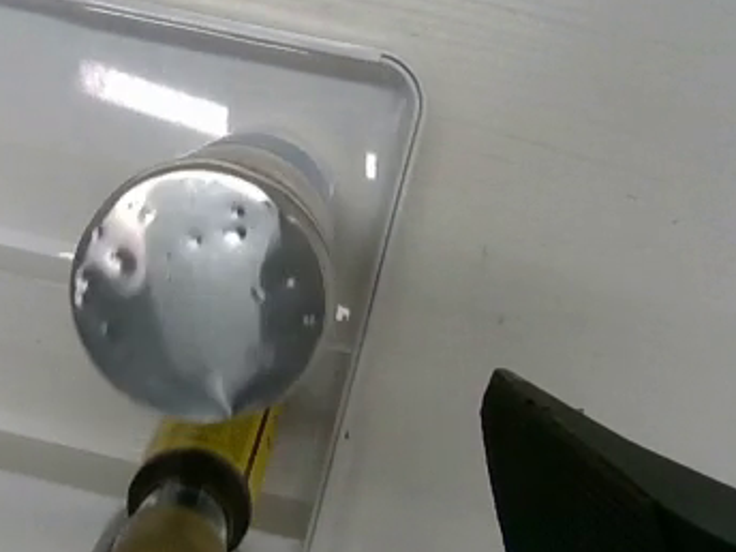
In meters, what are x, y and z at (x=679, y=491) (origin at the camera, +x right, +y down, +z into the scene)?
(0.034, 0.024, 0.096)

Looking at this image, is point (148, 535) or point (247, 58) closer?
point (148, 535)

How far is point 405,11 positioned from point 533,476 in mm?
228

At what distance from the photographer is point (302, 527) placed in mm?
357

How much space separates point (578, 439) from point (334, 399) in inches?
9.39

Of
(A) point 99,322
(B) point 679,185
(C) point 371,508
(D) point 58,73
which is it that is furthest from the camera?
(C) point 371,508

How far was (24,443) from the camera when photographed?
343mm

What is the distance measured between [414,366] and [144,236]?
0.631 feet

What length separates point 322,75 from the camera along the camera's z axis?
12.39 inches

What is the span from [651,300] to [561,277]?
37 millimetres

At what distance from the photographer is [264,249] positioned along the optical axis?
0.575 feet

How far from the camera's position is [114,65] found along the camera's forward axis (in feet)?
1.015

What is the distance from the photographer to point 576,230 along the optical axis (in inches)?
13.29

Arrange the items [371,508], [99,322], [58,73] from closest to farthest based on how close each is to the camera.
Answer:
[99,322] < [58,73] < [371,508]

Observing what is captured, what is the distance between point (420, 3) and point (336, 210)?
0.082m

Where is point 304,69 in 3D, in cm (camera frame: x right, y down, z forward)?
(-2.4, -7.7, 31.4)

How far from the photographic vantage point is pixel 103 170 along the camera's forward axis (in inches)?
12.54

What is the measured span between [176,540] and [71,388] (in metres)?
0.161

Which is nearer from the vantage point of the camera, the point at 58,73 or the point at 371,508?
the point at 58,73

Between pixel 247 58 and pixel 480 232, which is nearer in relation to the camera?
pixel 247 58

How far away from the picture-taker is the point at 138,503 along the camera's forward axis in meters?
0.225

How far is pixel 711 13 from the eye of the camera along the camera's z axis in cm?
32.0

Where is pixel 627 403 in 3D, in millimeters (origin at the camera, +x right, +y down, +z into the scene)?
(105, 52, 356)
